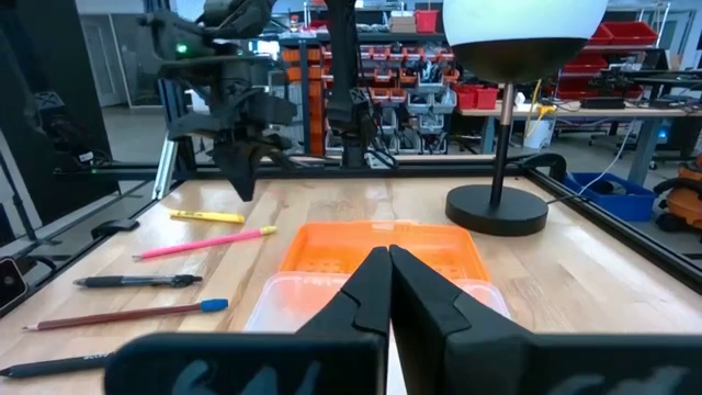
fingertip-to-pink pen seen at (245, 235) lateral offset: 16.5 cm to the left.
fingertip-to-lamp lateral offset: 18.3 cm to the right.
fingertip-to-black pen seen at (57, 367) lateral offset: 25.0 cm to the left.
